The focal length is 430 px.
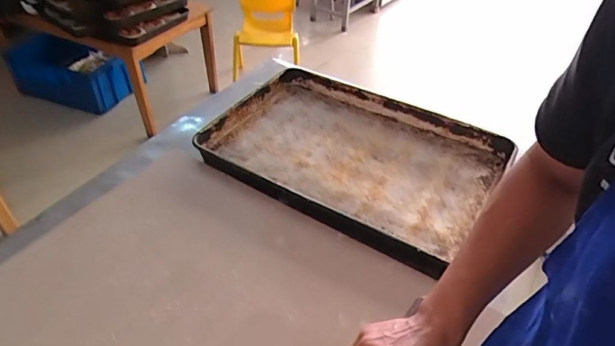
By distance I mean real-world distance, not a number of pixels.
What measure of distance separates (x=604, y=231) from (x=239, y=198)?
2.082 feet

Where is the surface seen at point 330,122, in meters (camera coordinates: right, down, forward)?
(0.054, -0.121, 1.019)

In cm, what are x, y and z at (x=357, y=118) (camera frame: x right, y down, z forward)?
(12.3, -13.3, 104.0)

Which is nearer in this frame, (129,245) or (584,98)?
(584,98)

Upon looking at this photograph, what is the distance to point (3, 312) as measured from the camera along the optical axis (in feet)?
2.099

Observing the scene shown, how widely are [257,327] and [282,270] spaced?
10.2cm

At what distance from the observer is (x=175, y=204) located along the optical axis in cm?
80.2

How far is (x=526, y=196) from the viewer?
0.487 meters

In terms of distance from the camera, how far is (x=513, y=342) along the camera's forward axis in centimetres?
38.8

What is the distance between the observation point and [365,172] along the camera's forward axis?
90.5 centimetres

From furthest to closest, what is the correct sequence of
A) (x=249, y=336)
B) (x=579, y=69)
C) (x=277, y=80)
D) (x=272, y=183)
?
(x=277, y=80) > (x=272, y=183) > (x=249, y=336) > (x=579, y=69)

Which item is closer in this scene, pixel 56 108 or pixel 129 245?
pixel 129 245

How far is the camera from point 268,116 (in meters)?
1.070

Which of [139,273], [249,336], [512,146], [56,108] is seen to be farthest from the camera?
[56,108]

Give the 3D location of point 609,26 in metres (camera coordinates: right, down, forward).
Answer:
(0.215, -0.104, 0.302)

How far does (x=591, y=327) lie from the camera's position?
264 mm

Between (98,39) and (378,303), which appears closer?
(378,303)

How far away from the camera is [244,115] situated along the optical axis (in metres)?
1.047

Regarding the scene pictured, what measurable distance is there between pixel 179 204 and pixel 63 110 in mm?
2197

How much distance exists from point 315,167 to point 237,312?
1.211ft

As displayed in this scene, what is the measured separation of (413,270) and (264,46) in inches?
79.21

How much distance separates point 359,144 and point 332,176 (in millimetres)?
136

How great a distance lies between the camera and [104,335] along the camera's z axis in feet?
2.040
